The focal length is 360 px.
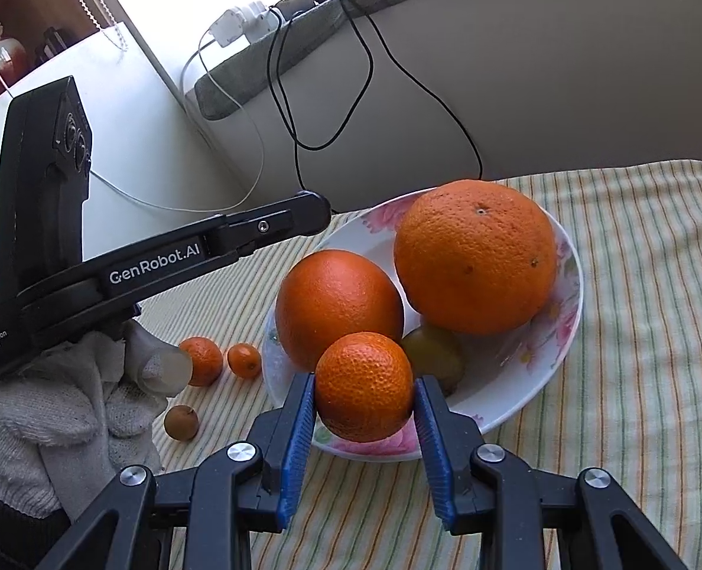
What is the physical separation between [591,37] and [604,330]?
0.347 meters

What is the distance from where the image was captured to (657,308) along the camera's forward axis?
0.444ft

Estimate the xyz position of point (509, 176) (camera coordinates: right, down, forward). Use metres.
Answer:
(0.215, -0.150, 0.448)

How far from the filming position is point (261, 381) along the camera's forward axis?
0.238 meters

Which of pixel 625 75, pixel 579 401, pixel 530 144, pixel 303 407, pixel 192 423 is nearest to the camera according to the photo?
pixel 303 407

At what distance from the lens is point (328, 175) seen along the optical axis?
55.7 centimetres

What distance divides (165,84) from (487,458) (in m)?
0.692

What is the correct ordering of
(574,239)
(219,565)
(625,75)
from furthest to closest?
1. (625,75)
2. (574,239)
3. (219,565)

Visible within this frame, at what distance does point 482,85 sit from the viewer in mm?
369

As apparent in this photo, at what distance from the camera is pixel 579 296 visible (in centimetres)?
13.3

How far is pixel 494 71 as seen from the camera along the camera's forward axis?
348mm

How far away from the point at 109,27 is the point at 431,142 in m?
0.577

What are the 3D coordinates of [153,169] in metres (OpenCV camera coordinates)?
(-0.322, -0.189, 0.508)

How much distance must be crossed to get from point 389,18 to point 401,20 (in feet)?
0.047

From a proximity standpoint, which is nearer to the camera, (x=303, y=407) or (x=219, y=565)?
(x=219, y=565)

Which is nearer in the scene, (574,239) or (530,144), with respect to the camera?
(574,239)

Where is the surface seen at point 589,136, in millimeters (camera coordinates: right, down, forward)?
(295, -187, 355)

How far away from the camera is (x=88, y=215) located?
418mm

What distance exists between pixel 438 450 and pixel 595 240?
0.576 ft

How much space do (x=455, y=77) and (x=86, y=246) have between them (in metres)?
0.539

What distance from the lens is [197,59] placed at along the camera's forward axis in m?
0.529

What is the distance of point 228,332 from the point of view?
29.6 centimetres

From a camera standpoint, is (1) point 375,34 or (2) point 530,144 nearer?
(1) point 375,34
